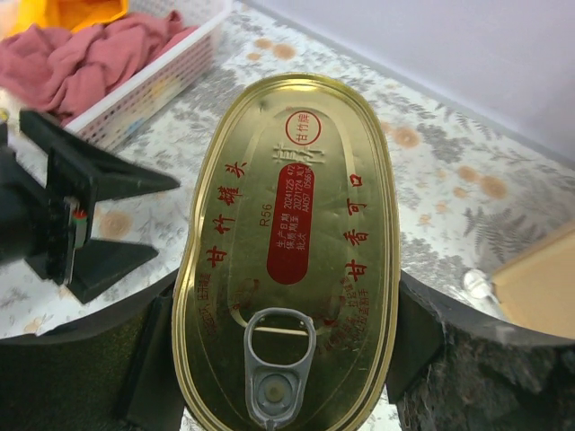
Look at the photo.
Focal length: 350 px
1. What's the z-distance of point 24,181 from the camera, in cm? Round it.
I'd estimate 24 centimetres.
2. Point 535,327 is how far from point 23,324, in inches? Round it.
approx 22 inches
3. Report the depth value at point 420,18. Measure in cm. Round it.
Roughly 54 centimetres.
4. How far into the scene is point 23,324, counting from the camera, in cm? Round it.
Roughly 37 centimetres from the viewpoint.
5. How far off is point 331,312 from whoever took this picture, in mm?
It's about 109 millimetres away.
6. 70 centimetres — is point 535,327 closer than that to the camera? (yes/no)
Yes.
